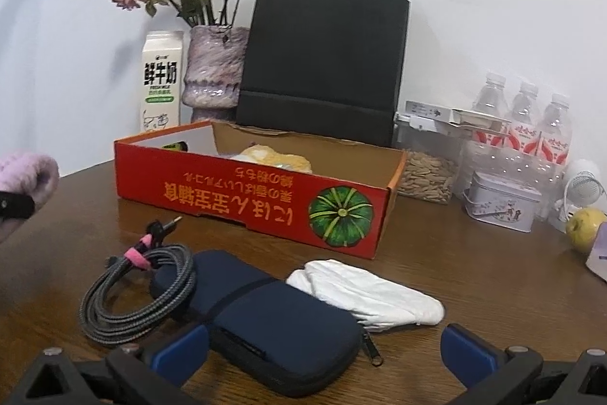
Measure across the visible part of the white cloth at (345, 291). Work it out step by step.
Actual size ≈ 10.9 cm
Endpoints: (293, 271), (429, 325)
Size in pixels = √((429 − 293)² + (325 − 271)²) = 146 px
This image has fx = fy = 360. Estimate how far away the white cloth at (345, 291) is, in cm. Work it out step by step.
Depth = focal length × actual size / size in pixels = 360 × 10.9 / 146 = 26.9 cm
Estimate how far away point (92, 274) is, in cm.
24.8
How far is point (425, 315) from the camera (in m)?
0.242
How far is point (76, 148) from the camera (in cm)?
84.0
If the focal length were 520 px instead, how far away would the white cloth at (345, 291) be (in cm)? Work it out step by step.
Depth = focal length × actual size / size in pixels = 520 × 10.9 / 146 = 38.8 cm
